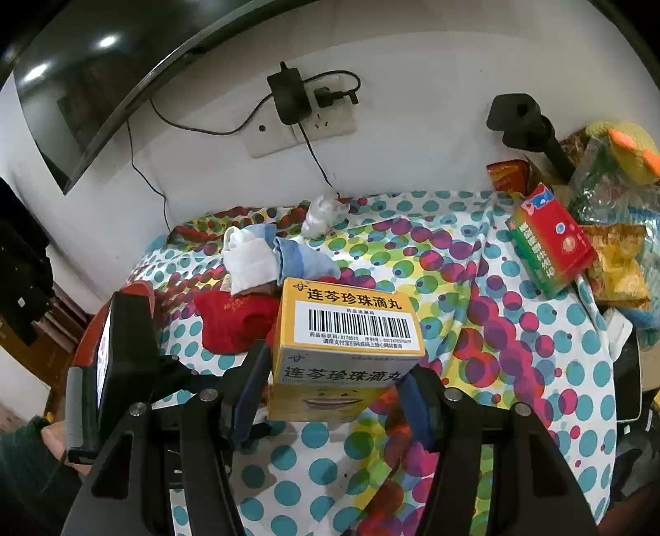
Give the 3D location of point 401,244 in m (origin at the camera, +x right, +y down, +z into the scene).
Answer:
(0.085, -0.040, 0.295)

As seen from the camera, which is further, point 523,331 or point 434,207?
point 434,207

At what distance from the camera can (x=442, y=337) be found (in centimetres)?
20.2

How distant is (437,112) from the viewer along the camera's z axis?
0.255 meters

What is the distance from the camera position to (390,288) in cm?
25.8

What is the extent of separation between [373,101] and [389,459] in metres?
0.375

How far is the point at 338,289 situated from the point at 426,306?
16.5cm

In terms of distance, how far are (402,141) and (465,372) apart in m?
0.291

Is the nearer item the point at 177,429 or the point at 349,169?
the point at 177,429

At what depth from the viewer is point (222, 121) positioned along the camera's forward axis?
1.028 feet

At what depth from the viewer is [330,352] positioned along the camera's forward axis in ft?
0.249

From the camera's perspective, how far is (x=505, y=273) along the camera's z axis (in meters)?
0.220

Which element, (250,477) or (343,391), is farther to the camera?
(250,477)

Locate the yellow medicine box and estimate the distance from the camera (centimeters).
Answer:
(345, 351), 7.7 centimeters

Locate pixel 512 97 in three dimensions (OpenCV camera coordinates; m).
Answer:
(0.208, -0.207, 0.178)

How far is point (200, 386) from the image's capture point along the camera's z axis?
0.685ft

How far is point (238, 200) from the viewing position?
437 mm

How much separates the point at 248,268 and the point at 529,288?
0.288 meters
